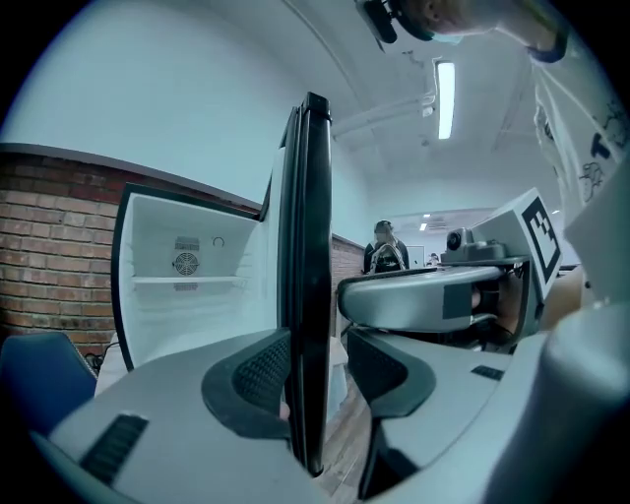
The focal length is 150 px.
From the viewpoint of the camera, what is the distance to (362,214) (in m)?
2.582

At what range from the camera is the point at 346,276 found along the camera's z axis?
7.311 feet

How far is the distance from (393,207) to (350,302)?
3291 millimetres

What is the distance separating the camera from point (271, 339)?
80 mm

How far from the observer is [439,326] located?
6.3cm

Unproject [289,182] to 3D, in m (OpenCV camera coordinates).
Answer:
(-0.020, -0.053, 0.104)

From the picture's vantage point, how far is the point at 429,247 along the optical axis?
4.550 metres

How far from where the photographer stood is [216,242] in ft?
1.676

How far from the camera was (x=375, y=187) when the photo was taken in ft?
9.659

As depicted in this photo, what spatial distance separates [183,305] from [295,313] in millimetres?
592

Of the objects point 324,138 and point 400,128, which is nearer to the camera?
point 324,138

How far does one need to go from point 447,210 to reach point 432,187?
20.84 inches

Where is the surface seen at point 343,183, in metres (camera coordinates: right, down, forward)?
(0.355, -0.967, 1.922)

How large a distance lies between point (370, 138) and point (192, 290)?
111.49 inches

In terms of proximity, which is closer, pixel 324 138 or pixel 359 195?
pixel 324 138

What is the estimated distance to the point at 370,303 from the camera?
0.080 metres

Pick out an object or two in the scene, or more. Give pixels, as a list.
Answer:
- person (384,245)

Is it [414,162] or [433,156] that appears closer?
[433,156]
